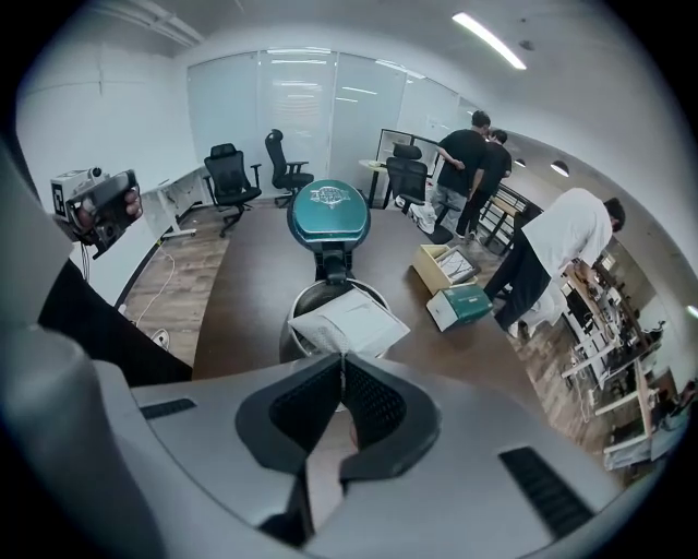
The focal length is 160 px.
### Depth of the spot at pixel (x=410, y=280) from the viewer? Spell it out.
Fifty centimetres

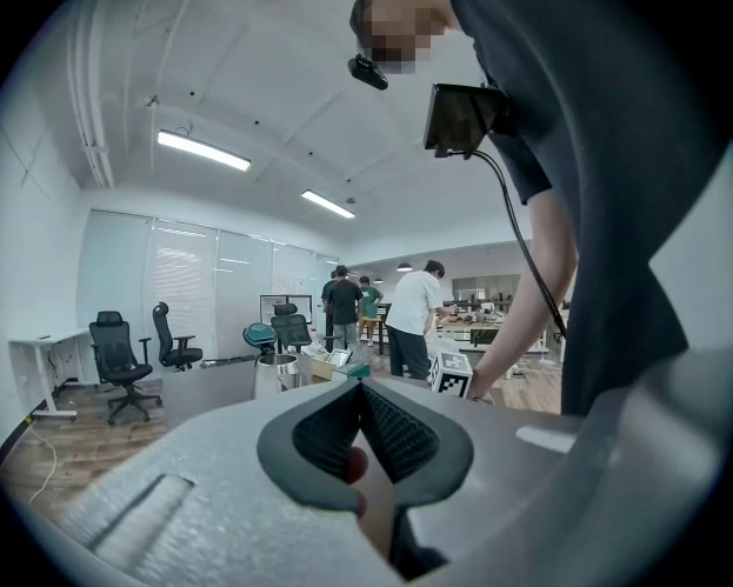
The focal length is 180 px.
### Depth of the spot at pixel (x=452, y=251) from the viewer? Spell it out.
Three hundred seventy-one centimetres

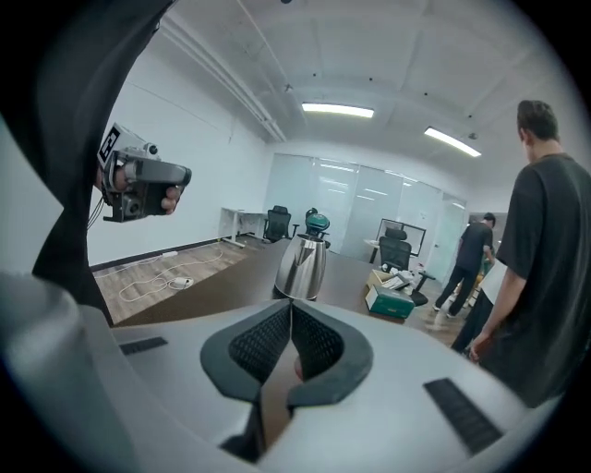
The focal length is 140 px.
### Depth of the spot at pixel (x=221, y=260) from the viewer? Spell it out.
Two hundred nine centimetres

